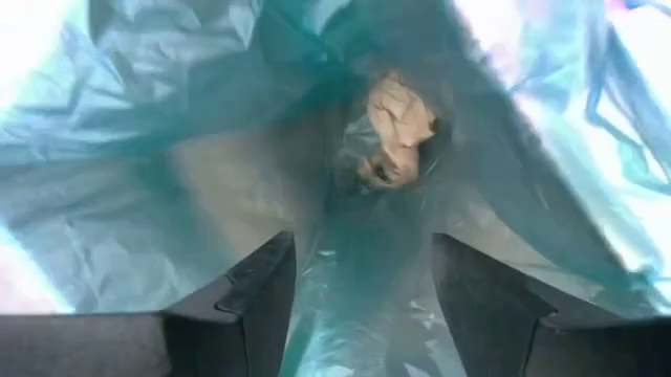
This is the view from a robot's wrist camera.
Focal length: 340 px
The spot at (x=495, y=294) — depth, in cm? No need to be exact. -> 7 cm
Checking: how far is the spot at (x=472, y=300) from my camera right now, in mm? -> 80 mm
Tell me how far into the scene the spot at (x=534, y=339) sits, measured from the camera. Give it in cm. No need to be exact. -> 6 cm
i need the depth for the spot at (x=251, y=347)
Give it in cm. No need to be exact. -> 6 cm
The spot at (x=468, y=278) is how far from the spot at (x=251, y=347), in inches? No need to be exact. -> 2 in
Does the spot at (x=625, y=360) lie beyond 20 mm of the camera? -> Yes
